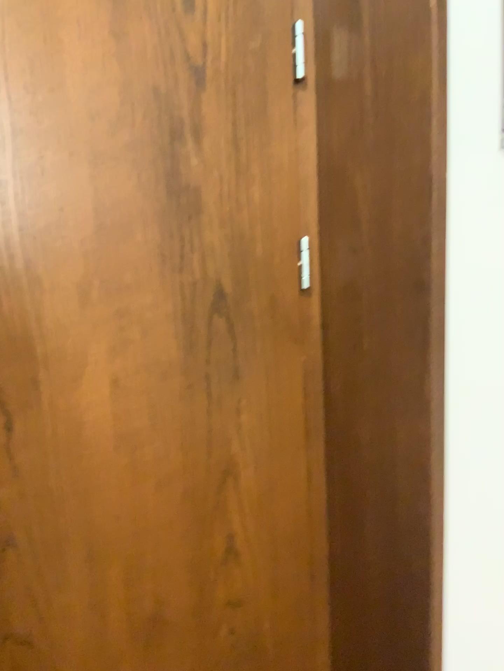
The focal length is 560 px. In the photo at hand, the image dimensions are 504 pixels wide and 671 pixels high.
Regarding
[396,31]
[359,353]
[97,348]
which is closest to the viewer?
[396,31]

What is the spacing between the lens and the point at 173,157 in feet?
2.85

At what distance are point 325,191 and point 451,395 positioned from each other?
1.25 ft

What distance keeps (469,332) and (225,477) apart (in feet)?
1.53

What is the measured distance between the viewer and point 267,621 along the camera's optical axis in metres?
1.04

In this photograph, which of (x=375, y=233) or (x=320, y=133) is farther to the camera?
(x=320, y=133)

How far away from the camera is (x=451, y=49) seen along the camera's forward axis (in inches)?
28.6

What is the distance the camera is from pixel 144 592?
93cm

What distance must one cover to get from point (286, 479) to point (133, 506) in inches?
10.9

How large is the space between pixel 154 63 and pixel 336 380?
1.88 feet

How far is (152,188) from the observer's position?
2.82 ft

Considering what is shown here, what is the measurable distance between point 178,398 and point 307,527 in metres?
0.36

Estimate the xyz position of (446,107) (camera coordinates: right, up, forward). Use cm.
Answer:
(25, 29, 73)

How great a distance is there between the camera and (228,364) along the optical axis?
0.94 m

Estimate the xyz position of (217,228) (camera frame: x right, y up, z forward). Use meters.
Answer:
(-0.05, 0.16, 0.91)

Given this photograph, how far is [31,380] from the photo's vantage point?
0.83 metres

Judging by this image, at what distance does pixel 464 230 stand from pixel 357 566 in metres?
0.63

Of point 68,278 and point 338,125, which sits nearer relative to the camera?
point 68,278

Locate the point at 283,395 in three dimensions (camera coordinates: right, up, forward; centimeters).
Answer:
(6, -12, 99)

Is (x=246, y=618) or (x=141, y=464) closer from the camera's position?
(x=141, y=464)

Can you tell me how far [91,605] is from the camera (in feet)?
2.95

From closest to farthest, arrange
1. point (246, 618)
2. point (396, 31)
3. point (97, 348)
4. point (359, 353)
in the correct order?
1. point (396, 31)
2. point (97, 348)
3. point (359, 353)
4. point (246, 618)

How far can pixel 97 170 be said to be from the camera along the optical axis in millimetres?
826
